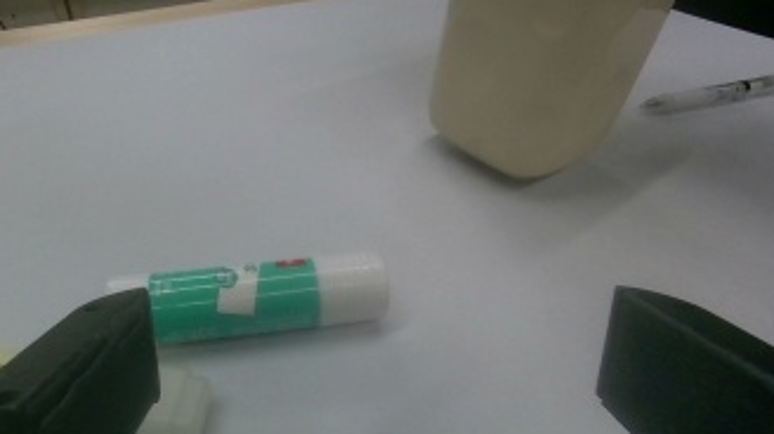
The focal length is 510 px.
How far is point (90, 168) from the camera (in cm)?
26.0
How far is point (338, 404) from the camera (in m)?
0.174
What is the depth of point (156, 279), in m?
0.175
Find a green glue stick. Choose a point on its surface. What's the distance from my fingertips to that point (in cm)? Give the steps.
Where the fingertips would meet: at (372, 312), depth: about 11.4 cm
Green glue stick: at (218, 303), depth: about 17.2 cm
Ahead = object depth - fingertip depth = 17.2 - 11.4 = 5.8 cm
Right of the fingertips: about -4.7 cm
Down from the fingertips: about 0.1 cm
Total distance = sqrt(ahead^2 + right^2 + down^2) = sqrt(5.8^2 + (-4.7)^2 + 0.1^2) = 7.5 cm
